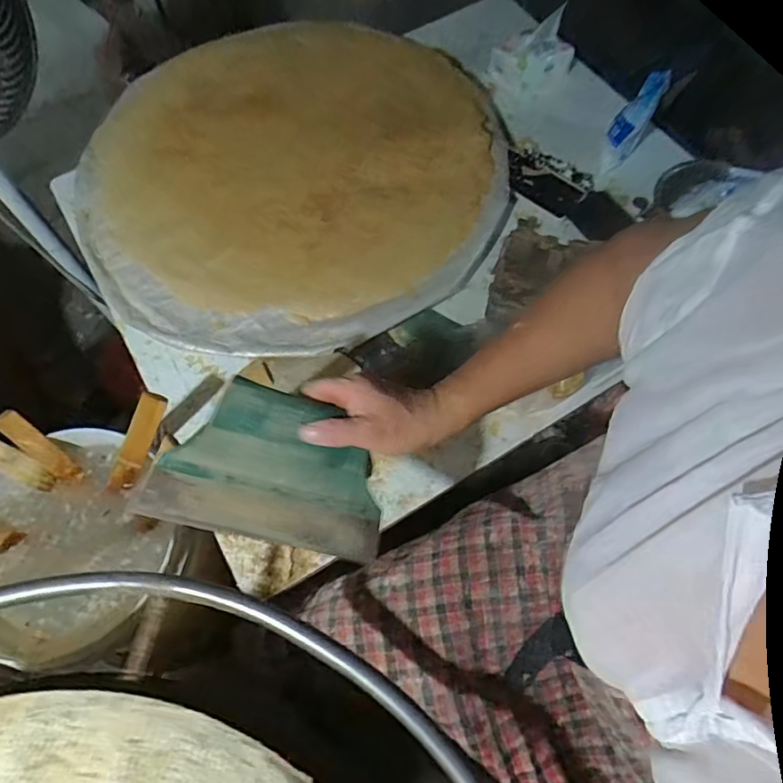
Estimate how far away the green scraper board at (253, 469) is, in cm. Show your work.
Endpoints: (136, 486), (380, 538)
Physical span ≈ 20.7 cm
Apparent span = √((380 − 136)² + (538 − 486)²) = 249 px
Focal length ≈ 550 px
Depth = focal length × physical span / apparent span = 550 × 20.7 / 249 = 45.7 cm
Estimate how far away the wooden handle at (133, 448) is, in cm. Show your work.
Endpoints: (157, 394), (116, 493)
Physical span ≈ 13.7 cm
Apparent span = √((157 − 116)² + (493 − 394)²) = 107 px
Depth = focal length × physical span / apparent span = 550 × 13.7 / 107 = 70.4 cm
